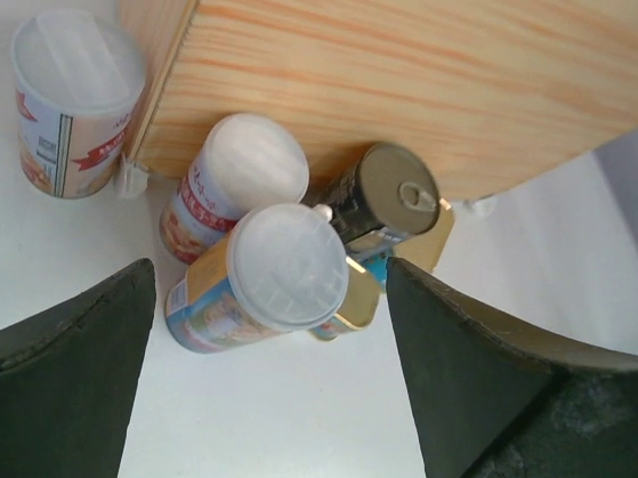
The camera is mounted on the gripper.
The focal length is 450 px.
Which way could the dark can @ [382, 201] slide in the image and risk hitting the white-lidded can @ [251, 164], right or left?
left
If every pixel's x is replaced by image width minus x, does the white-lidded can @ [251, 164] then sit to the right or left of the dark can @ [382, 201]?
right
